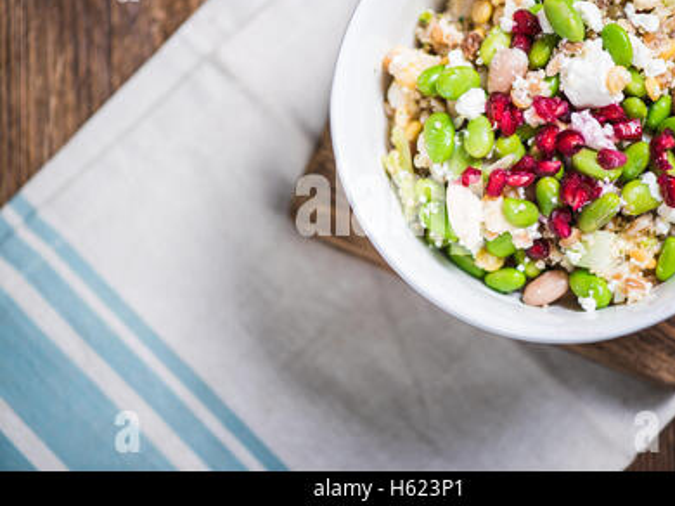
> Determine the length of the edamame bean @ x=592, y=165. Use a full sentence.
The true length of the edamame bean @ x=592, y=165, not its pixel size, is 0.017m.
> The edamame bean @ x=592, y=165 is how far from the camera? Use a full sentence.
The depth of the edamame bean @ x=592, y=165 is 0.399m.
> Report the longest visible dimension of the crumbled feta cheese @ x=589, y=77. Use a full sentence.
The longest side of the crumbled feta cheese @ x=589, y=77 is approximately 0.023m.
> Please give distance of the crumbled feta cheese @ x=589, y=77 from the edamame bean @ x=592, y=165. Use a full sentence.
The distance separating the crumbled feta cheese @ x=589, y=77 and the edamame bean @ x=592, y=165 is roughly 0.030m.
